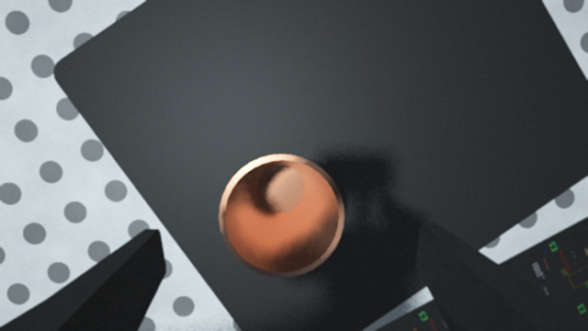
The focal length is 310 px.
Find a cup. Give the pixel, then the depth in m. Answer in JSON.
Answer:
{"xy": [281, 216], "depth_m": 0.262}

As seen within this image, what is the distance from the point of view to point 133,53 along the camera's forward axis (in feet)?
0.852

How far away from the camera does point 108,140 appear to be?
0.264 meters

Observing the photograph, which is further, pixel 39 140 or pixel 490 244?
pixel 490 244

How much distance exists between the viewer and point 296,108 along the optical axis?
0.269 m

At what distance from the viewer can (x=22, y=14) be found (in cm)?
25.4

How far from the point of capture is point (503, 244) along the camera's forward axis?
289mm

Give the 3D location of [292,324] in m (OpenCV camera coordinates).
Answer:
(-0.001, 0.144, 0.283)

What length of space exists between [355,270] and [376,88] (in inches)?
6.44

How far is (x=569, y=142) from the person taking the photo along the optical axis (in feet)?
0.930

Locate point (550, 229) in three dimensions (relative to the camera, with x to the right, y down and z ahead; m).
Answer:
(0.239, 0.059, 0.290)

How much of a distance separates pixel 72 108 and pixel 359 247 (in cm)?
27.5

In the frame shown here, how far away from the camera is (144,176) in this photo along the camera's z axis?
0.877 feet

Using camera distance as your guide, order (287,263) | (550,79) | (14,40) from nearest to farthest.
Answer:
(287,263)
(14,40)
(550,79)

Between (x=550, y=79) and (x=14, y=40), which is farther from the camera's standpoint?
(x=550, y=79)

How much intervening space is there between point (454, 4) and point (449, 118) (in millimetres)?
98

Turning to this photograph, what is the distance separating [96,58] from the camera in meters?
0.259

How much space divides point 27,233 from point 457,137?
38.5 centimetres
